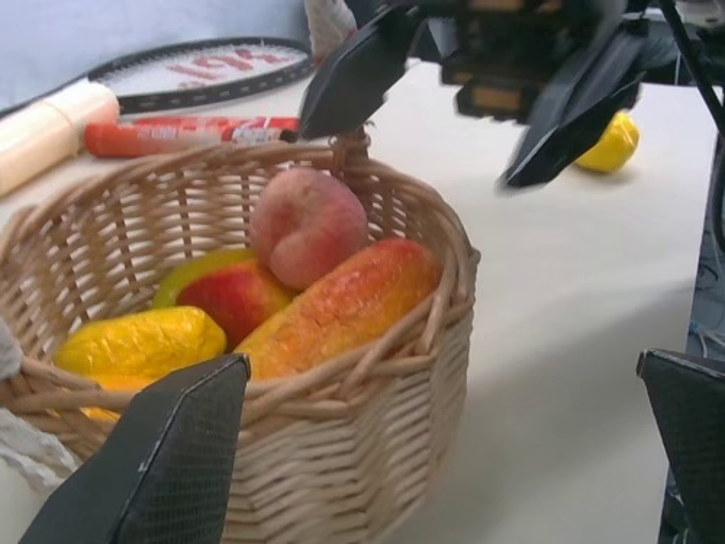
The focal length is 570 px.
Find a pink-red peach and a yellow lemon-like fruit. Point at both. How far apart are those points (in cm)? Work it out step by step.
Pink-red peach: at (308, 218), depth ≈ 23.3 cm
Yellow lemon-like fruit: at (152, 343), depth ≈ 23.1 cm
Gap in the image plane ≈ 8.1 cm
Depth gap = 23.3 − 23.1 = 0.2 cm
Distance = √(gap in the image plane² + depth gap²) = √(8.1² + 0.2²) = 8.1 cm
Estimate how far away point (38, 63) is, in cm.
66.8
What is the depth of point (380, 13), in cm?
20.9
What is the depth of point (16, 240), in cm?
21.2
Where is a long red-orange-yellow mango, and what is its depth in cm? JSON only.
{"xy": [384, 280], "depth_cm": 18.1}
